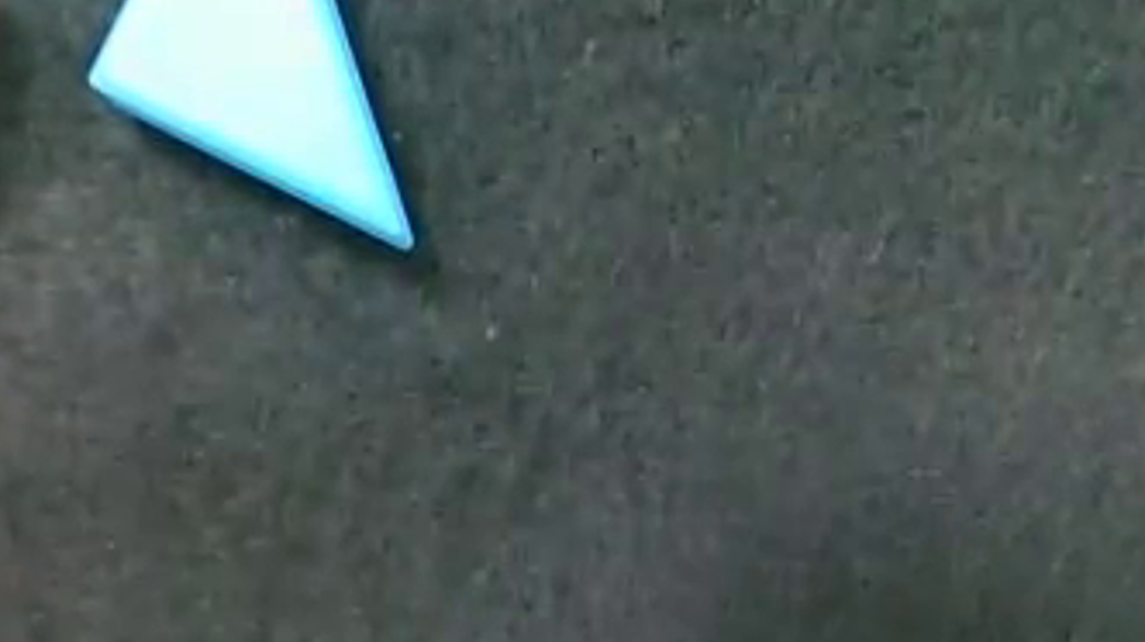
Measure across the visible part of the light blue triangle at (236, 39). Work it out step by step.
Physical size ≈ 2.5 cm
Opposite edges: (96, 87), (341, 5)
Apparent size = √((341 − 96)² + (87 − 5)²) = 258 px
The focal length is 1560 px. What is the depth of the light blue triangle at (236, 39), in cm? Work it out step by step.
Distance from the camera = focal length × physical size / apparent size = 1560 × 2.5 / 258 = 15.1 cm
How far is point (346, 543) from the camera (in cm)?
15.9
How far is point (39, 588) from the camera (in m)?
0.160
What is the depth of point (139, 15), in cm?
15.1
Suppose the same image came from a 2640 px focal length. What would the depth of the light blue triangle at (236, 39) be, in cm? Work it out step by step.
Distance from the camera = focal length × physical size / apparent size = 2640 × 2.5 / 258 = 25.6 cm
